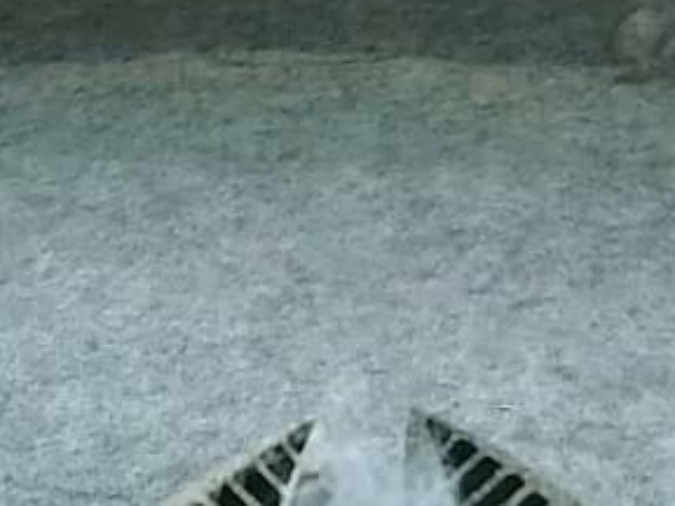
camera-nearest of point (87, 59) and point (36, 420): point (36, 420)
camera-nearest of point (455, 411) and point (648, 101): point (455, 411)
camera-nearest of point (479, 275) and point (617, 52): point (479, 275)
distance camera to point (622, 52): 0.38 m
